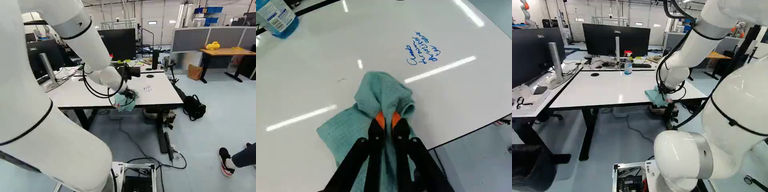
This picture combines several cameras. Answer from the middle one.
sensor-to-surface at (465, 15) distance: 11.5in
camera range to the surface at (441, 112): 8.1in
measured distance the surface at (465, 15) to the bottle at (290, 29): 23.6in
